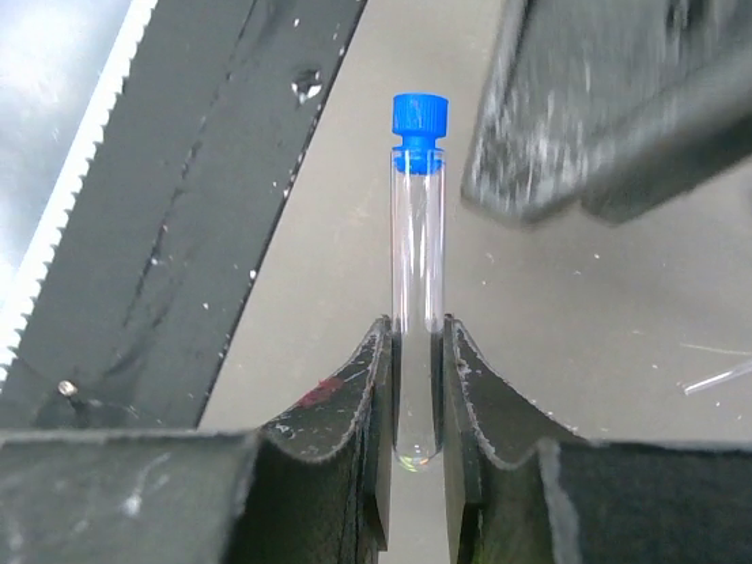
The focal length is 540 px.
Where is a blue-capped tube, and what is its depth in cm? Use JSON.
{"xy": [418, 112], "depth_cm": 11.6}
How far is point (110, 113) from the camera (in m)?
0.317
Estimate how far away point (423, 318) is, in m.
0.120
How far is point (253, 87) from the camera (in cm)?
32.3
